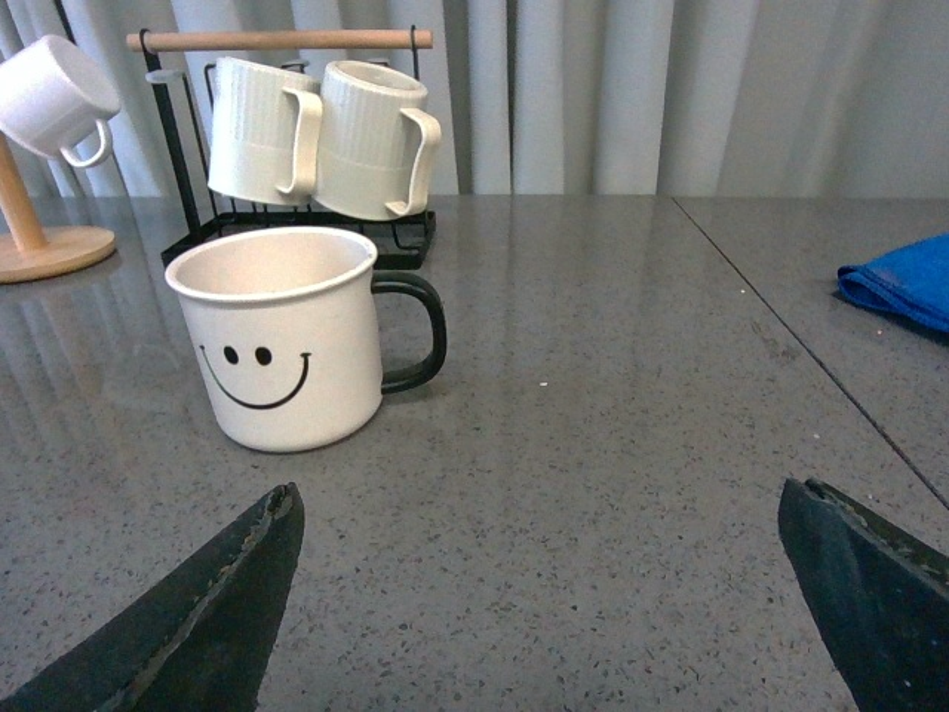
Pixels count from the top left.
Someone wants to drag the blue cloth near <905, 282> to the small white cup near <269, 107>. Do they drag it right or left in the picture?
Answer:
left
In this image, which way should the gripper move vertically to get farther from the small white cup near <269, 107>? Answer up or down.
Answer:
down
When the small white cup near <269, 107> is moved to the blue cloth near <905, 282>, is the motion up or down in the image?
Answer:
down
